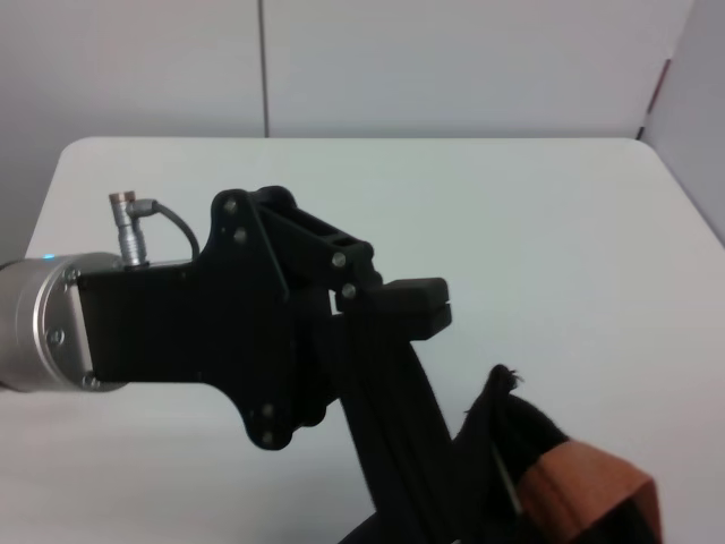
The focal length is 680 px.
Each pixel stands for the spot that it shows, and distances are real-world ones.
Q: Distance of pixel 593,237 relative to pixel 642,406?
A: 176 mm
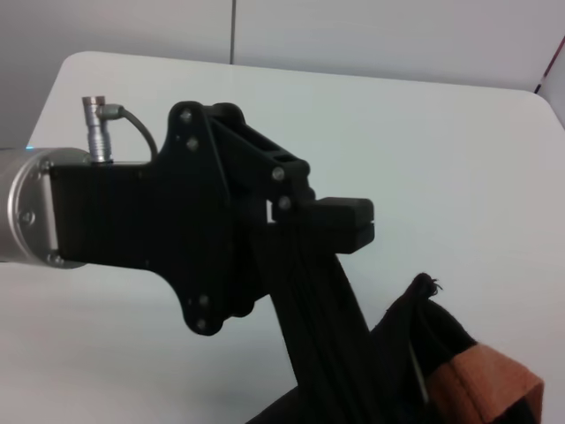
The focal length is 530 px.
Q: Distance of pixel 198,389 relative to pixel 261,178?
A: 240 mm
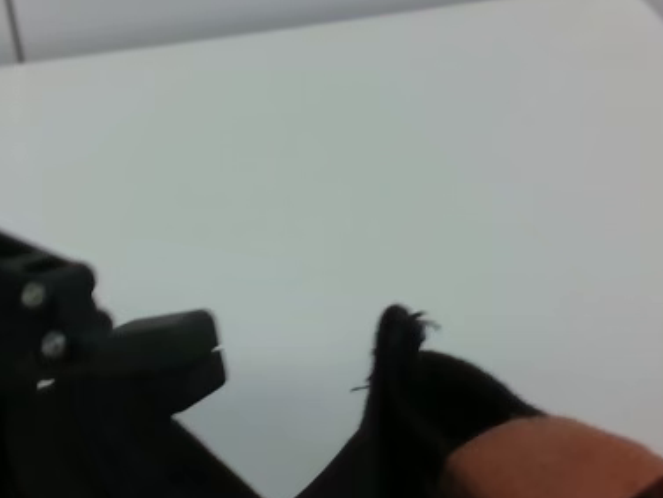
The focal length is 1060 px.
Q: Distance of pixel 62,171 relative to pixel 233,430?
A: 205 mm
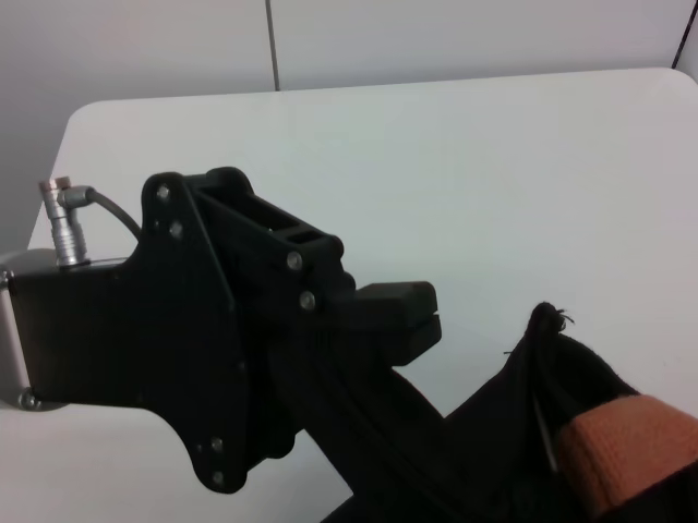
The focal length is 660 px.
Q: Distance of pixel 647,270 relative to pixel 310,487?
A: 284 mm
